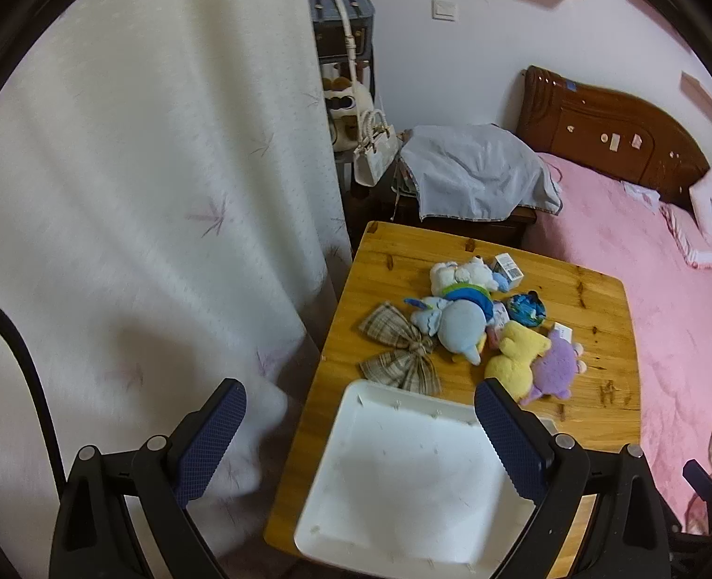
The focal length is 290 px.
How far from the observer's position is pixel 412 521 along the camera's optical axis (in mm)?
294

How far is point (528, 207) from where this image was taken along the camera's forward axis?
82.6 cm

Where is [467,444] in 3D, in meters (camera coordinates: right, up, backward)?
(0.162, -0.223, -0.351)

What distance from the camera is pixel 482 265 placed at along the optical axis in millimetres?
485

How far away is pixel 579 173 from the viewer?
85.7 cm

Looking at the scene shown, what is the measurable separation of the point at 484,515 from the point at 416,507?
0.105 m

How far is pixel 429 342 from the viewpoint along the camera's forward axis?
44.8 centimetres

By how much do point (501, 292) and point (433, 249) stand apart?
15.9cm

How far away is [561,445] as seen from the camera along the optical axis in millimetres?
61

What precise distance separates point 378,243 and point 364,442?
37.6cm

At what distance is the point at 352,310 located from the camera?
1.631 ft

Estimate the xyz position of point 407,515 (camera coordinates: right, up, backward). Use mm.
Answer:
(71, -309, -300)

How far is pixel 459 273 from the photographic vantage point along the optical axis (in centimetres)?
47.6

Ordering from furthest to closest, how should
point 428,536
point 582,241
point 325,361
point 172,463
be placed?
point 582,241, point 325,361, point 428,536, point 172,463

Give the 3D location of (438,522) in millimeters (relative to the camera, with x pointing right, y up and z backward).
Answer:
(116, -322, -289)

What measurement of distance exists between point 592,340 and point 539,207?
1.818 ft

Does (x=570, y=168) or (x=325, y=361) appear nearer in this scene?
(x=325, y=361)

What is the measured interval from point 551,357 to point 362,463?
342 mm

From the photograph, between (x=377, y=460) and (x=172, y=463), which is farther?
(x=377, y=460)

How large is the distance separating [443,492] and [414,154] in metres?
0.869

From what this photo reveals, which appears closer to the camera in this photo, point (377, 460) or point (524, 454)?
point (524, 454)

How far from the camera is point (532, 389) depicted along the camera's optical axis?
37.0 cm

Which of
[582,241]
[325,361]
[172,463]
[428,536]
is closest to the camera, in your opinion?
[172,463]
